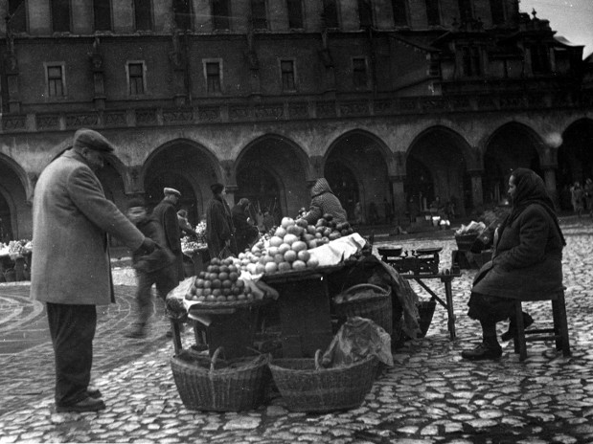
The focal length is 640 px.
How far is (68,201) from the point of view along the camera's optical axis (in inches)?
195

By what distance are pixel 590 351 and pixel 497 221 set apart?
19.0ft

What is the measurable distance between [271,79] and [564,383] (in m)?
30.5

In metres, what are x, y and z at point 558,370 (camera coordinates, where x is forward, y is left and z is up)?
(5.22, -2.12, -1.21)

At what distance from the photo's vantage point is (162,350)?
23.6ft

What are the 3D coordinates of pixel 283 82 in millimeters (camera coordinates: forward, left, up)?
(34158, 711, 7399)

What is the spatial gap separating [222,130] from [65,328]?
24194mm

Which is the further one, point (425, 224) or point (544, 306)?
point (425, 224)

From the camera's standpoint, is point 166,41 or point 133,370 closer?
point 133,370

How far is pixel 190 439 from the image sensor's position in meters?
4.13

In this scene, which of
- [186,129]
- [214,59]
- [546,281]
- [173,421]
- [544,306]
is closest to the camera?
[173,421]

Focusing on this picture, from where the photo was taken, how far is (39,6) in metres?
31.4

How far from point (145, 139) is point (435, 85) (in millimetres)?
15157

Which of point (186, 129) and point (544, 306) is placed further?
point (186, 129)

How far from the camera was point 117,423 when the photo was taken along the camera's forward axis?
4.52 m

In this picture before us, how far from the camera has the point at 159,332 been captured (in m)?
8.47

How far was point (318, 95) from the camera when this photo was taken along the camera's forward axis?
34310 millimetres

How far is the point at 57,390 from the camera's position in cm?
489

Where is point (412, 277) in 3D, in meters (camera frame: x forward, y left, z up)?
(7.18, -1.29, -0.63)

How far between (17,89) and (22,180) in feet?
20.4

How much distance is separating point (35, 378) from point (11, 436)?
1977 millimetres

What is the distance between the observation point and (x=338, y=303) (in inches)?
220

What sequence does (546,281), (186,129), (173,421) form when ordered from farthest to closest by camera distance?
1. (186,129)
2. (546,281)
3. (173,421)
